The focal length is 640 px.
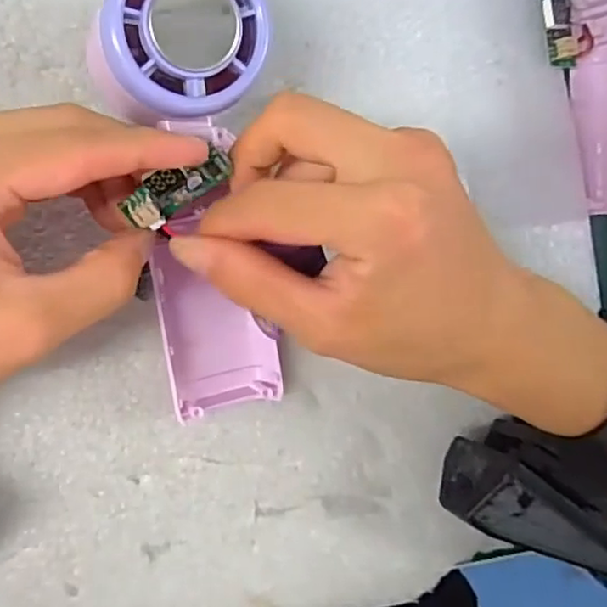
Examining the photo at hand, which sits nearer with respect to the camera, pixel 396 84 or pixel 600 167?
pixel 396 84

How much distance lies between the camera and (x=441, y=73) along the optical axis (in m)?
0.278

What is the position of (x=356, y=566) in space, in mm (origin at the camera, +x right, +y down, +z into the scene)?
(19, 104, 274)

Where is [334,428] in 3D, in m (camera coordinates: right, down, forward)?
(0.011, 0.050, 0.271)

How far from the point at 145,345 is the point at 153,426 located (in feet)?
0.104

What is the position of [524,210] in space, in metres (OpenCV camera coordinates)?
(0.094, -0.042, 0.290)

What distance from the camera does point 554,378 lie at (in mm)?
236

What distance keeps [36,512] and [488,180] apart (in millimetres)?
229

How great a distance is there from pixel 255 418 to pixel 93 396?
0.065 meters

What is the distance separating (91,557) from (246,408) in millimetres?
81

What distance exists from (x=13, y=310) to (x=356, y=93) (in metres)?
0.168

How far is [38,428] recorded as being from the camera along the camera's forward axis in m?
0.239

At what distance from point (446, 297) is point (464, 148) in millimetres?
104

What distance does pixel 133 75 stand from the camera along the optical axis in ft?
0.620

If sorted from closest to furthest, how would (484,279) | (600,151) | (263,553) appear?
(484,279) → (263,553) → (600,151)

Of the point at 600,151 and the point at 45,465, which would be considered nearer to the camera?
the point at 45,465

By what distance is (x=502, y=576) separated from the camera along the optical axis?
44.9 centimetres

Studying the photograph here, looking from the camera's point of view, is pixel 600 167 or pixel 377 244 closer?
pixel 377 244

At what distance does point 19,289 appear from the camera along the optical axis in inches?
6.59

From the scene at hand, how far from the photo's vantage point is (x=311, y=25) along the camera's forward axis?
0.261 metres

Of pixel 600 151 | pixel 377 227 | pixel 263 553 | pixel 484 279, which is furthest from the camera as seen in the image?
pixel 600 151

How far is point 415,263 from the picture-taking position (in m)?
0.190

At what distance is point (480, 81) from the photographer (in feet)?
0.925
